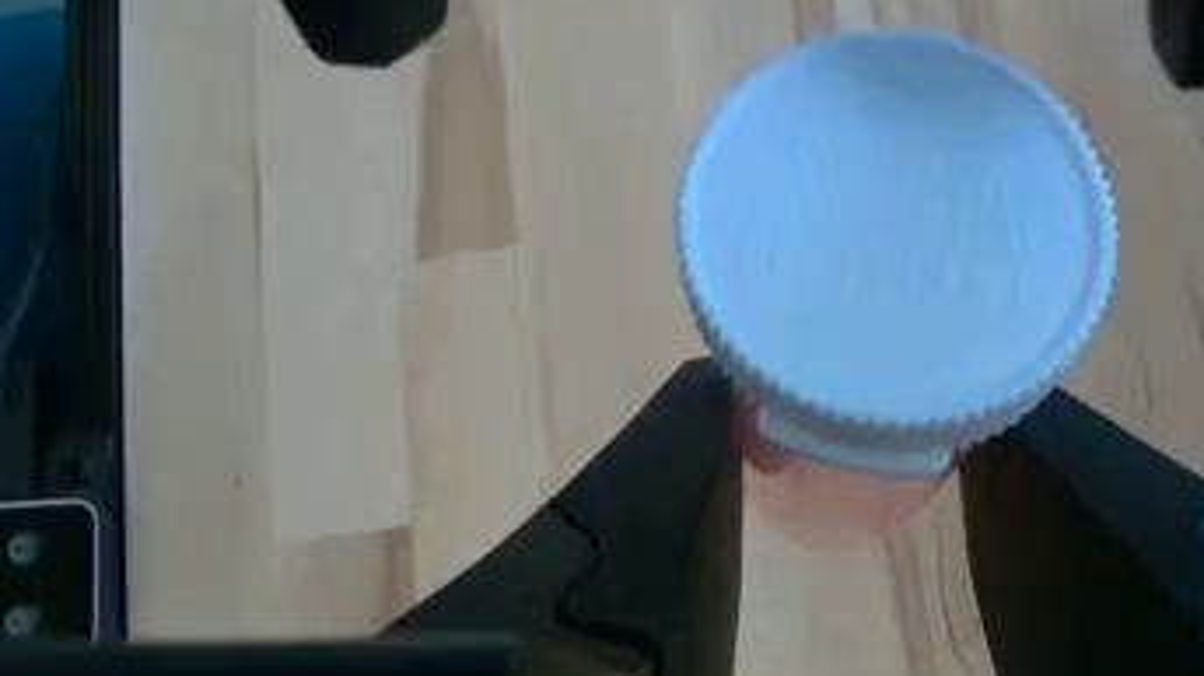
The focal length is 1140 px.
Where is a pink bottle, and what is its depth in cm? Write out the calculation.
Pixel: (887, 250)
Edge pixels: (791, 46), (1004, 429)
Apparent size = √((1004 − 791)² + (429 − 46)²) = 438 px
Physical size ≈ 2.8 cm
Depth = focal length × physical size ÷ apparent size = 1140 × 2.8 ÷ 438 = 7.3 cm
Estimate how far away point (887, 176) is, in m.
0.071
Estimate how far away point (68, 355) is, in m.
0.335
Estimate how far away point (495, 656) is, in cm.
3.6
